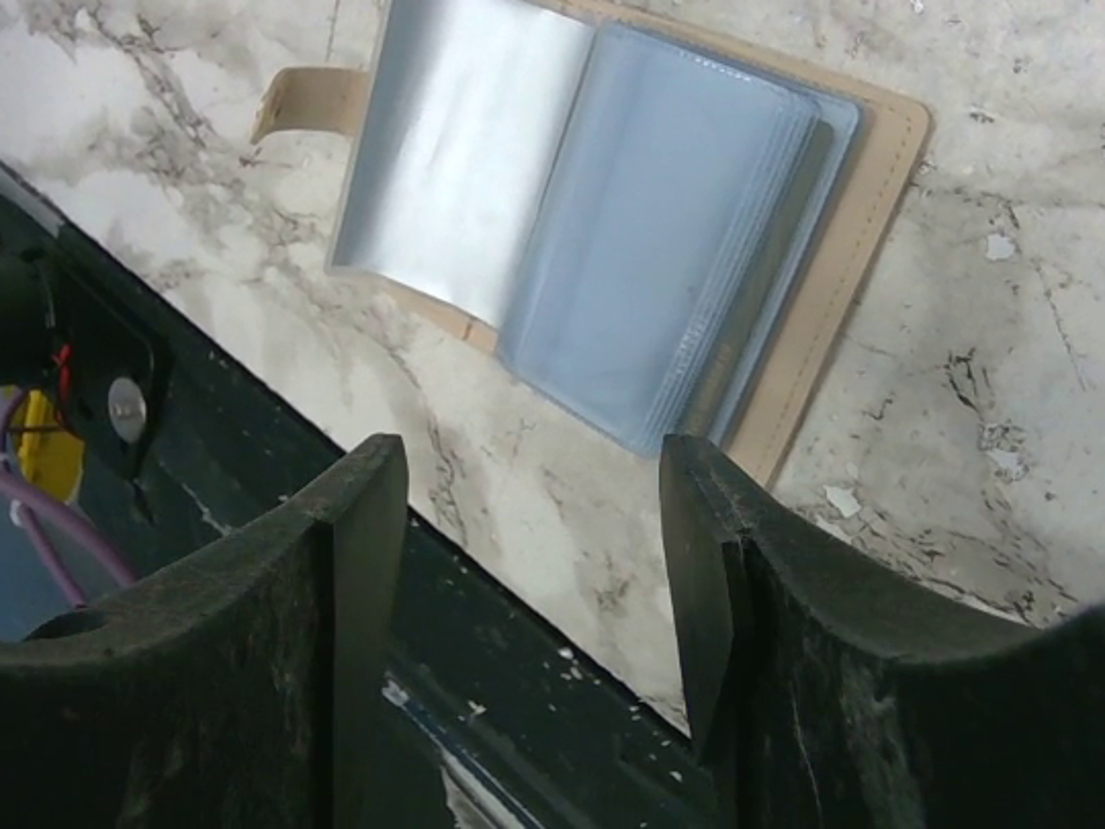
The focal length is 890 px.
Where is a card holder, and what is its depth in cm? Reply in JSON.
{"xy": [686, 134], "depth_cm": 21.0}
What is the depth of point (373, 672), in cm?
12.0
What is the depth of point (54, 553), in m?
0.448
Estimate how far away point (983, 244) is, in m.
0.187
